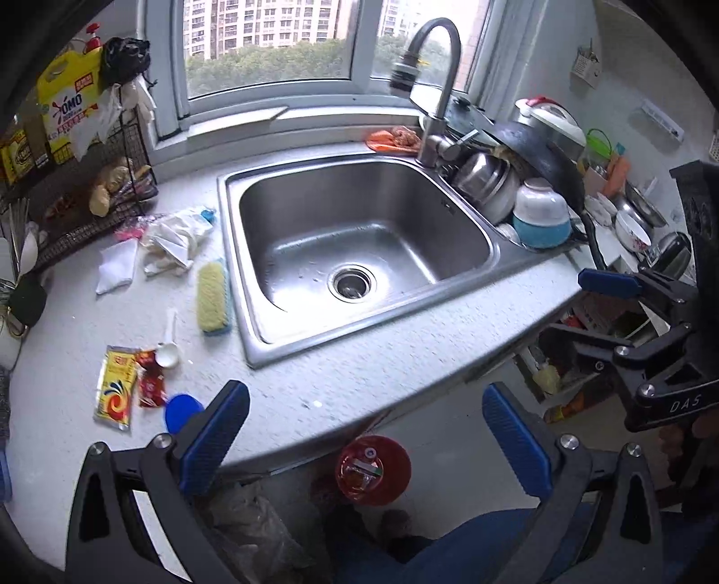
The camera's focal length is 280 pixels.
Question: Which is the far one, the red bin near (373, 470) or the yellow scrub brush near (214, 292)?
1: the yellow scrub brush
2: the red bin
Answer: 2: the red bin

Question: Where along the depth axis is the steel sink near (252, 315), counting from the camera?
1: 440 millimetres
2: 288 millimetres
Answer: 2: 288 millimetres

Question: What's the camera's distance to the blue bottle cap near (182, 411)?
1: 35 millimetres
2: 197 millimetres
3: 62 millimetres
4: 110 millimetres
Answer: 2: 197 millimetres

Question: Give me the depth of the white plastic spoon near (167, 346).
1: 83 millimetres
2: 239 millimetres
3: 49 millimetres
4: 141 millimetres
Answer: 2: 239 millimetres

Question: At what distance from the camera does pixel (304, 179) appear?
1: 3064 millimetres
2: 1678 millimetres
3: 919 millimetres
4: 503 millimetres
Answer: 4: 503 millimetres

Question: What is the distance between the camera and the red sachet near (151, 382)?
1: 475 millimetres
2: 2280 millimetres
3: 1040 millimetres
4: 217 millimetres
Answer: 4: 217 millimetres

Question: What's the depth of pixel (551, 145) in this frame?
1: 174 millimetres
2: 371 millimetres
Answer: 2: 371 millimetres

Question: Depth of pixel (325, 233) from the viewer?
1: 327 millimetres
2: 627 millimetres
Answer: 2: 627 millimetres

